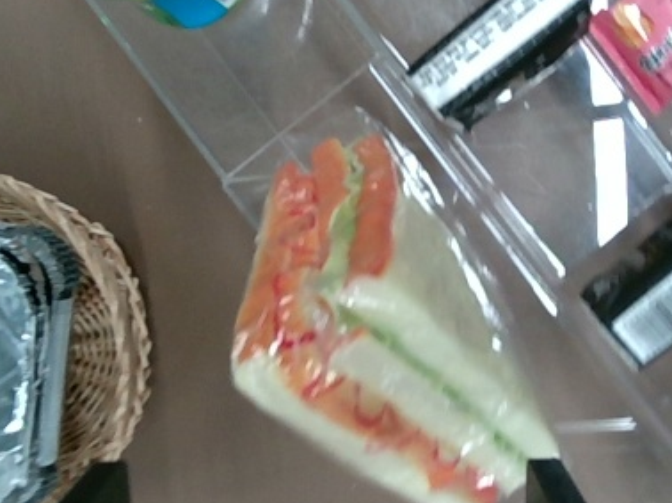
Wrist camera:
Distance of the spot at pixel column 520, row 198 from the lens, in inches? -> 15.4 in
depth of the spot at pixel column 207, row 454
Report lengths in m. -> 0.446 m
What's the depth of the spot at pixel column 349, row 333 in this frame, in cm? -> 16.1 cm
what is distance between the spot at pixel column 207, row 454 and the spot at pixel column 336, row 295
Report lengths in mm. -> 322 mm
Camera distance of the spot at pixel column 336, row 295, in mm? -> 159 mm
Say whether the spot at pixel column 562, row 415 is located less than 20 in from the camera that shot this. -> Yes
